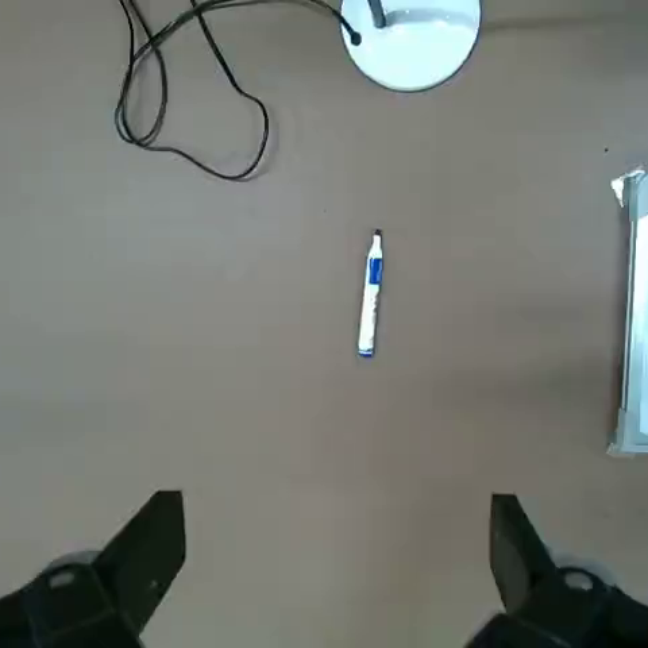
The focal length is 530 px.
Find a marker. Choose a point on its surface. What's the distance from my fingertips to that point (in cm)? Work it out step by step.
Where the fingertips would meet: pixel (340, 501), depth ≈ 15.6 cm
Marker: pixel (375, 255), depth ≈ 55.8 cm
Ahead = object depth − fingertip depth = 55.8 − 15.6 = 40.2 cm
Right of the fingertips ≈ 1.7 cm
Down from the fingertips ≈ -13.1 cm
Distance = √(ahead² + right² + down²) = √(40.2² + 1.7² + (-13.1)²) = 42.3 cm
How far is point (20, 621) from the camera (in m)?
0.09
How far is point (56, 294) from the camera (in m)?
0.59
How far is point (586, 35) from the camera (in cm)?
52.7
